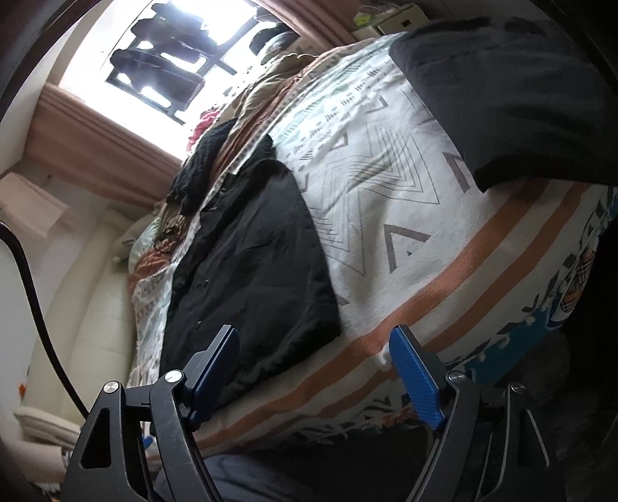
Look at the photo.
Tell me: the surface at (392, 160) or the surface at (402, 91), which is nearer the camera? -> The nearer to the camera, of the surface at (392, 160) and the surface at (402, 91), is the surface at (392, 160).
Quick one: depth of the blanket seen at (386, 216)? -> Along the camera's viewing axis, the blanket seen at (386, 216) is 7.7 inches out.
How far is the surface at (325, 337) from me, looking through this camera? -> Looking through the camera, the surface at (325, 337) is about 6.8 inches away.
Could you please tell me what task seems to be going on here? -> Folding or arranging clothes on a bed.
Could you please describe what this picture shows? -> A gripper with two dark fingers and blue pads is in front of a bed with a patterned white cover, on which dark garments are laid out, with a bright window and pinkish-brown curtains in the background.
